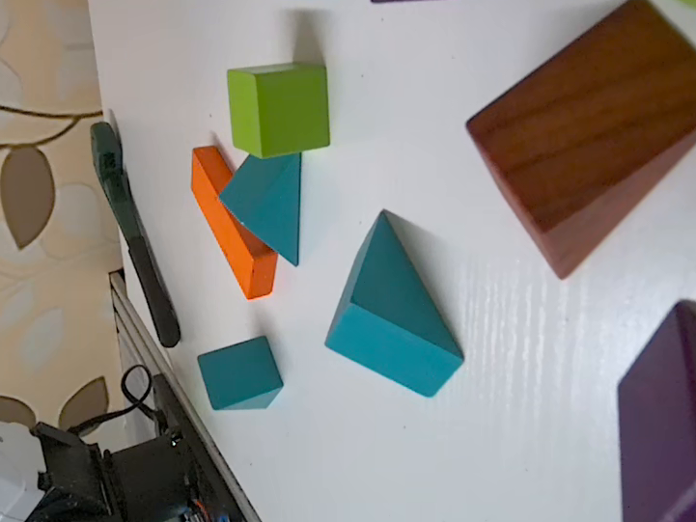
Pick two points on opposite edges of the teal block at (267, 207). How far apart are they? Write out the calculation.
Physical size ≈ 3.4 cm
Endpoints: (225, 206), (299, 209)
Size in the image = √((299 − 225)² + (209 − 206)²) = 74 px
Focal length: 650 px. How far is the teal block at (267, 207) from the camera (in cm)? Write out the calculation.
Distance from the camera = focal length × physical size / size in the image = 650 × 3.4 / 74 = 29.9 cm
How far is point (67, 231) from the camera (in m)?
0.780
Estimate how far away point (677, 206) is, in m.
0.131
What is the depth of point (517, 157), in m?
0.129
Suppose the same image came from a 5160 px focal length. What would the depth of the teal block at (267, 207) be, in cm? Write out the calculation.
Distance from the camera = focal length × physical size / size in the image = 5160 × 3.4 / 74 = 237.1 cm
